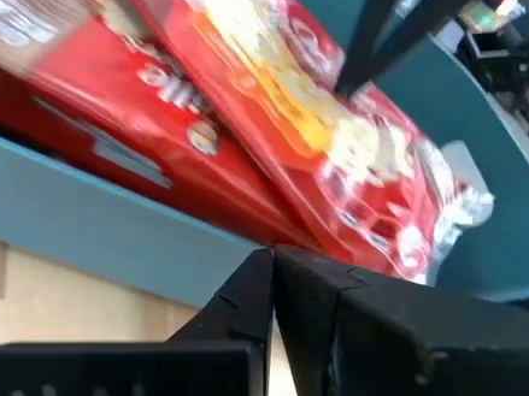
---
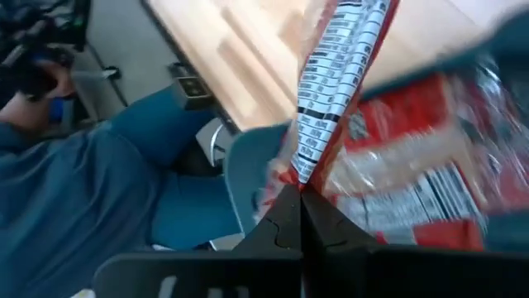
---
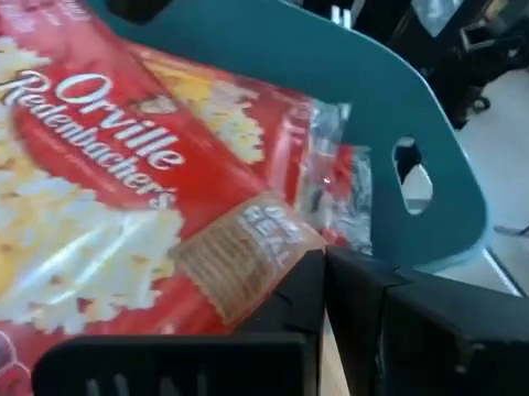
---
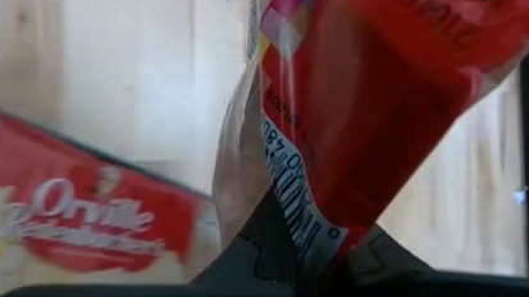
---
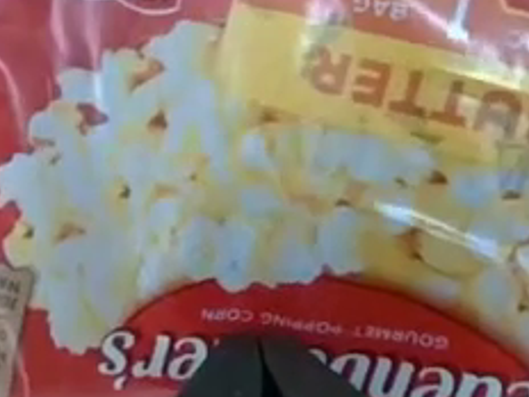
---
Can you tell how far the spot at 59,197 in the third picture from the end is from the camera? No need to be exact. That's 0.13 m.
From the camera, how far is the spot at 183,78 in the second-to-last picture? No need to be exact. It's about 0.28 m away.
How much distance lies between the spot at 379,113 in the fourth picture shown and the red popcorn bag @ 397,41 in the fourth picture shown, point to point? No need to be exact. I get 0.01 m.
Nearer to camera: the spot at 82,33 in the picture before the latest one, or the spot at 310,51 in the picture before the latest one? The spot at 310,51 in the picture before the latest one is nearer.
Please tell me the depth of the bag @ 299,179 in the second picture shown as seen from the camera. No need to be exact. Around 0.10 m.
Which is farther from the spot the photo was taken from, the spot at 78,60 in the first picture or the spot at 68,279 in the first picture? The spot at 68,279 in the first picture is the farther one.
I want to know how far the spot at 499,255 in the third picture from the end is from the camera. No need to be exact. Approximately 1.35 m.
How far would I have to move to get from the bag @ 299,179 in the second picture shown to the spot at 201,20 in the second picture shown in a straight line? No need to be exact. Approximately 0.40 m.
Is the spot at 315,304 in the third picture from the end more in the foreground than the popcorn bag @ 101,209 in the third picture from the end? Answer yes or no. Yes.
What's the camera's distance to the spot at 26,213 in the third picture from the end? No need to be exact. Looks like 0.12 m.
